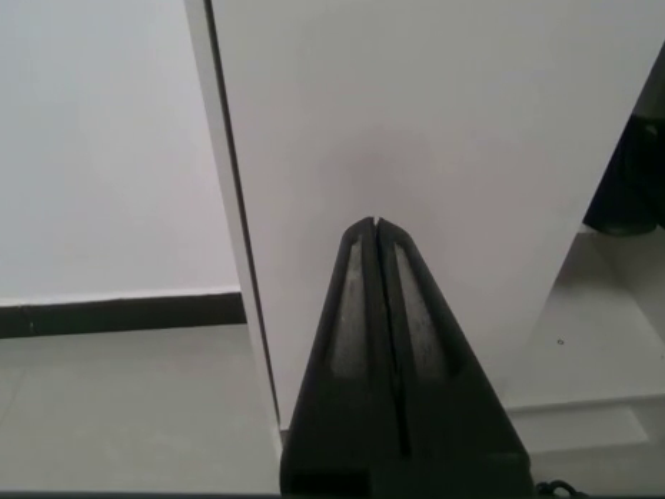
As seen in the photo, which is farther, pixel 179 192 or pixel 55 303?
pixel 55 303

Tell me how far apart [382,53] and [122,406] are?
2.018 ft

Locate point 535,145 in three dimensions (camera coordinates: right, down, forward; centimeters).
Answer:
(12.0, -6.2, 27.5)

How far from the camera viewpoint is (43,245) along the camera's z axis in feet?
2.05

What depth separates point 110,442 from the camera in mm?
616

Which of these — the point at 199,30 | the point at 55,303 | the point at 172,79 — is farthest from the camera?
the point at 55,303

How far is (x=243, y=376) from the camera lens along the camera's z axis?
681 millimetres

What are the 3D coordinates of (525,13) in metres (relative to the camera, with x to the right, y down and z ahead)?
(0.093, -0.114, 0.223)

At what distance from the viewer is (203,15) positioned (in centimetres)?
20.4

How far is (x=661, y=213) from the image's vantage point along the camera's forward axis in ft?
1.35

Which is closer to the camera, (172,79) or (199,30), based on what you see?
(199,30)

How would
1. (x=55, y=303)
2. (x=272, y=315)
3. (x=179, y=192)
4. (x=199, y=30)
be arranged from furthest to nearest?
(x=55, y=303) → (x=179, y=192) → (x=272, y=315) → (x=199, y=30)

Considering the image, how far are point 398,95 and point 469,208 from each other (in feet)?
0.32

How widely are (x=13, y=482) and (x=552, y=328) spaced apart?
0.70 metres

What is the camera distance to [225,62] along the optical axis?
22.1 cm

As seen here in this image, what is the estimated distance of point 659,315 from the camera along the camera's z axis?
0.56m

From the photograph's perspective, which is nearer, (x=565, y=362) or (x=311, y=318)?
(x=311, y=318)

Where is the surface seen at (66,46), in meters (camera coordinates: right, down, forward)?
(-0.263, -0.201, 0.463)

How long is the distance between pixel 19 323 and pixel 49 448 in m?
0.20

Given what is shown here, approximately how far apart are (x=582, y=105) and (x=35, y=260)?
0.68 m

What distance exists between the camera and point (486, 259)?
13.24 inches

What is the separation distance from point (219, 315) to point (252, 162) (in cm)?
50.7

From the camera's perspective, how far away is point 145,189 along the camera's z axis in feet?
1.90
